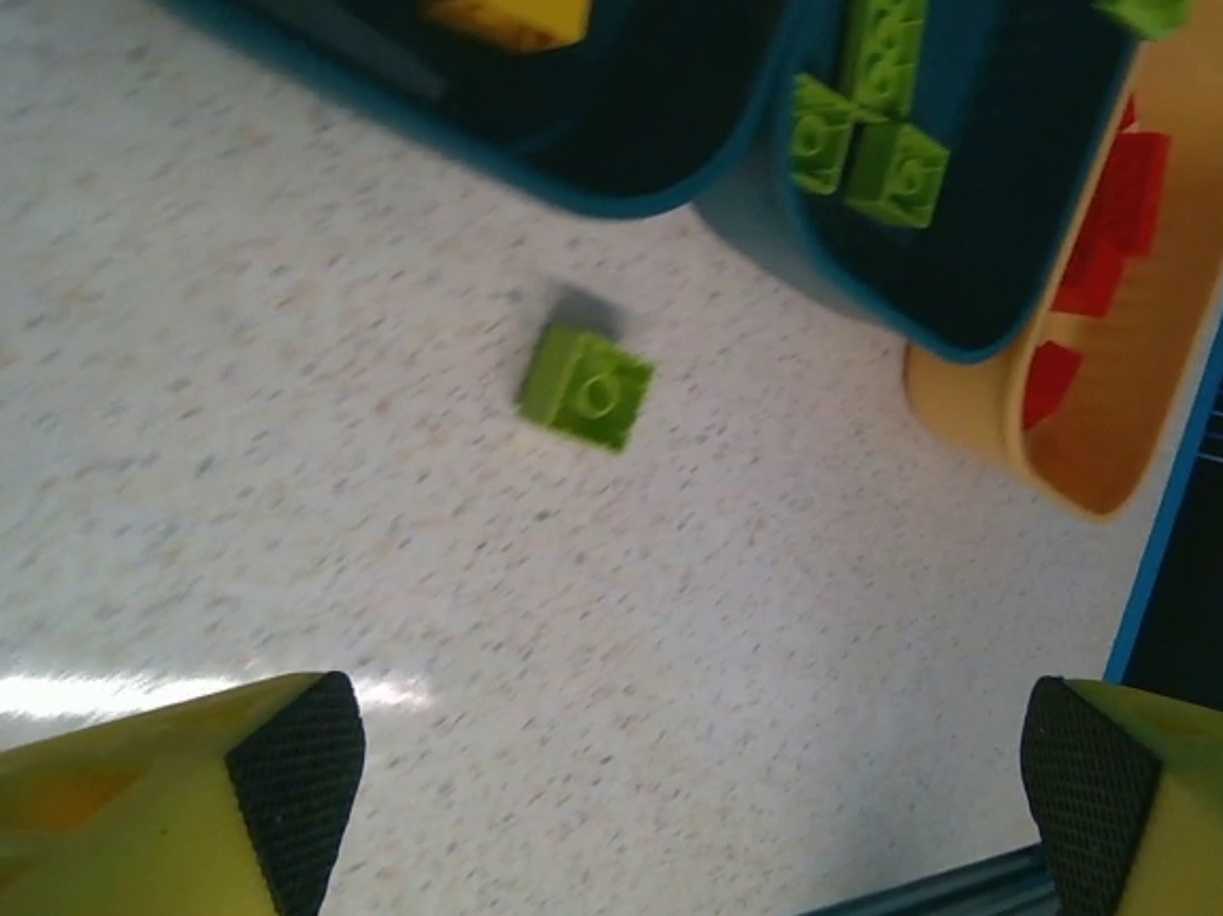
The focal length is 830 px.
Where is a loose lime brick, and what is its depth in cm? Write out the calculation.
Position in the image: (586, 384)
Opposite edges: (530, 364), (640, 405)
Apparent size = √((640 - 530)² + (405 - 364)²) = 117 px
Real size ≈ 3.7 cm
Distance = focal length × real size / apparent size = 830 × 3.7 / 117 = 26.2 cm
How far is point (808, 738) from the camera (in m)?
0.405
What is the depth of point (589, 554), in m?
0.295
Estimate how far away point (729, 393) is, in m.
0.321
